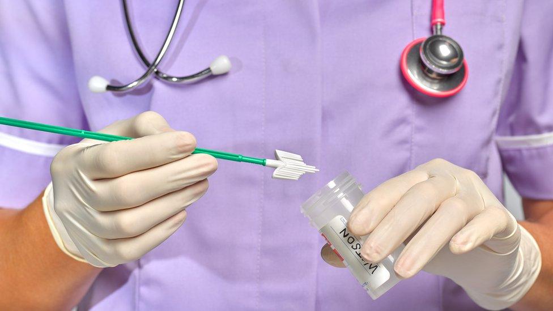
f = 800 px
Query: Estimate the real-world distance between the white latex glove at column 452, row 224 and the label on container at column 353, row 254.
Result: Around 6.0 centimetres.
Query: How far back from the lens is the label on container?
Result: Around 45.9 centimetres.
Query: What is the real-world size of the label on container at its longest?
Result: Around 4.7 centimetres.
